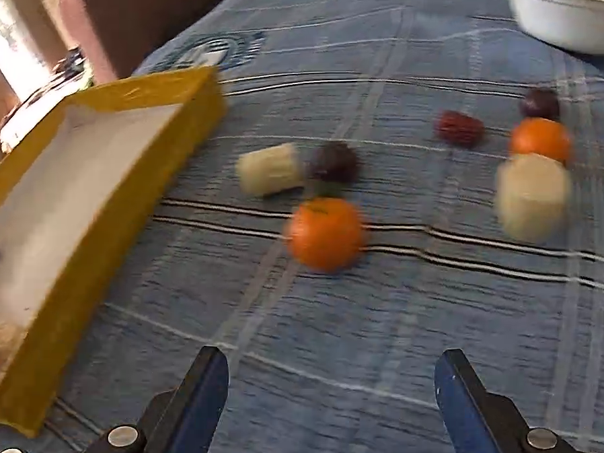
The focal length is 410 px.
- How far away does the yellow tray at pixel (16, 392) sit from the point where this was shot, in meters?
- 0.162 m
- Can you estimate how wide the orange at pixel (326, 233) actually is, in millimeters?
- 37 mm
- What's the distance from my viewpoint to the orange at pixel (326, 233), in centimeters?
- 18.8 cm
